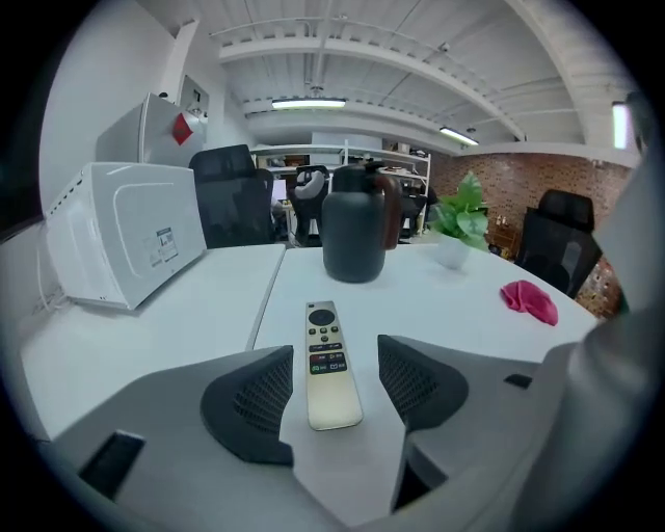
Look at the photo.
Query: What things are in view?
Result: remote, dark jug, potted plant, pink cloth, white appliance, office chairs, table, shelves
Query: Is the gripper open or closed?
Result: open
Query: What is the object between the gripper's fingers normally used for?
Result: controlling a TV or media device
Query: Estimate the distance from the camera to the remote near (x=330, y=364).
Result: ~136 millimeters
